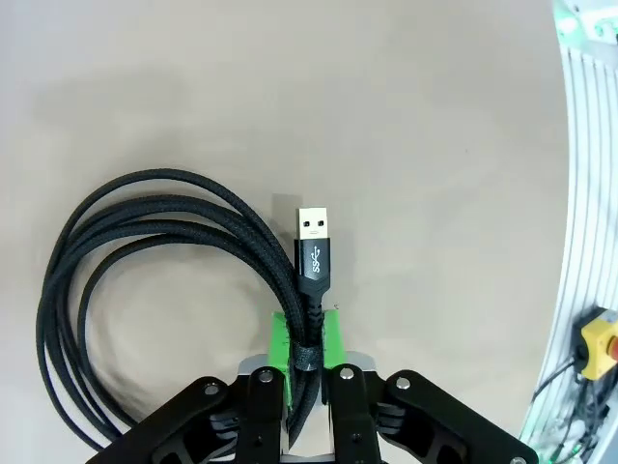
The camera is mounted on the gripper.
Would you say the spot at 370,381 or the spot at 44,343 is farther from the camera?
The spot at 44,343.
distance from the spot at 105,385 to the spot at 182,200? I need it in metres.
0.117 meters.
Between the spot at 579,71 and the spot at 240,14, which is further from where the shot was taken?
The spot at 579,71.
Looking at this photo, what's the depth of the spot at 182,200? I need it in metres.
0.138 meters.
